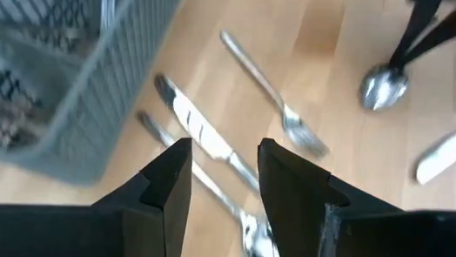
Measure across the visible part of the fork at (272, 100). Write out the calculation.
Physical size ≈ 16.3 cm
Edges: (221, 39), (319, 157)
Size in the image = sqrt((319 - 221)^2 + (157 - 39)^2) = 153 px
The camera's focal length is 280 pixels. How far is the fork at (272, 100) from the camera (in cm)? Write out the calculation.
Distance = focal length * physical size / size in the image = 280 * 16.3 / 153 = 29.8 cm
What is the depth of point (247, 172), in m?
0.264
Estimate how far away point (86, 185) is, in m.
0.241
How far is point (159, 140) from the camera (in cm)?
27.0
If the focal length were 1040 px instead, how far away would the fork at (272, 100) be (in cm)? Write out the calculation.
Distance = focal length * physical size / size in the image = 1040 * 16.3 / 153 = 110.8 cm
